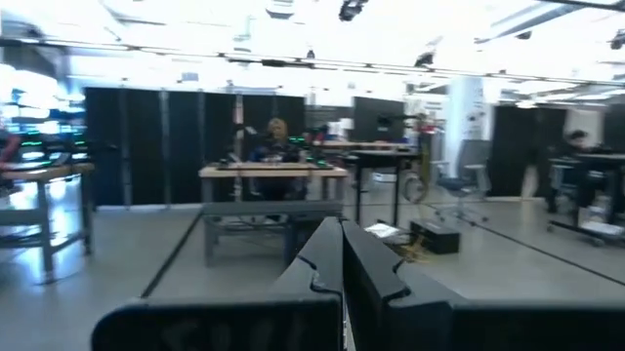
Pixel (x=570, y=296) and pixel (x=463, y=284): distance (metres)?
Estimated: 0.705 m.
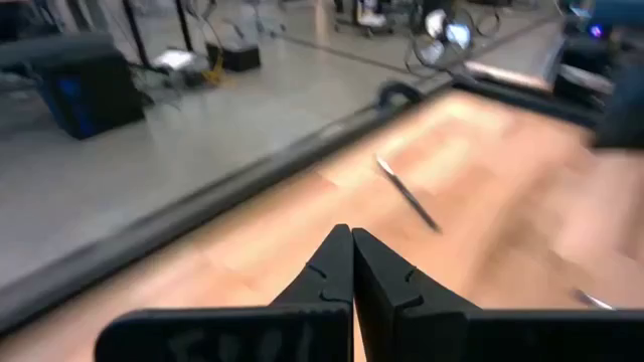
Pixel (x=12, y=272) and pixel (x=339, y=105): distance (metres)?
Estimated: 2.046 m.
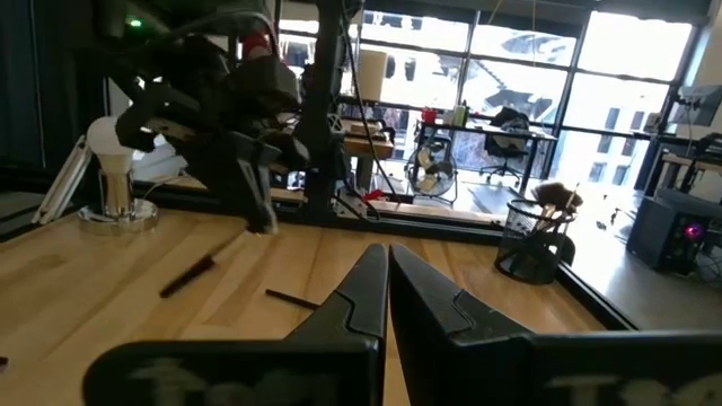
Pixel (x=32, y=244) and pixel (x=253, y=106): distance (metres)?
Estimated: 0.355 m.
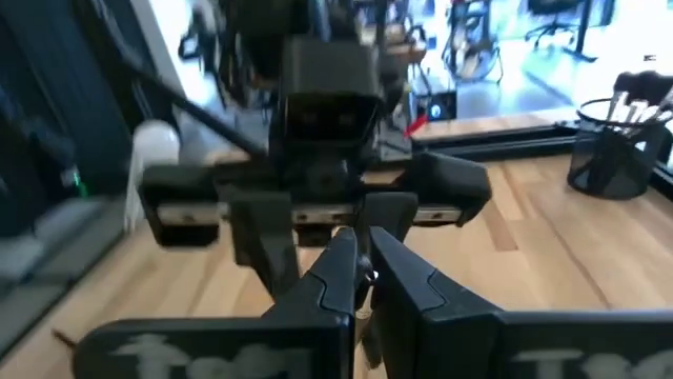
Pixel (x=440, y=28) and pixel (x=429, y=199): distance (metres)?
Estimated: 3.870 m.
